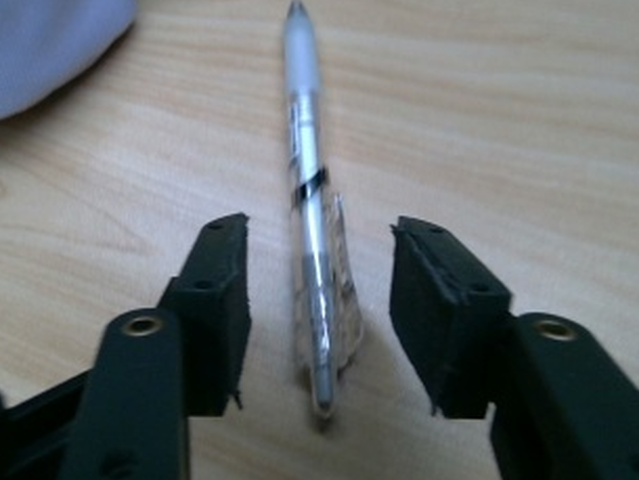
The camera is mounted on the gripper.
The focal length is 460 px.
nearer the camera? the surface at <254, 340> or the surface at <573, 160>

The surface at <254, 340>

Let me know the depth of the pen at <315, 229>. Roughly is fine.

11 cm

how much further is the surface at <237, 193> than the surface at <78, 466> from the cam
Roughly is fine.

9 cm

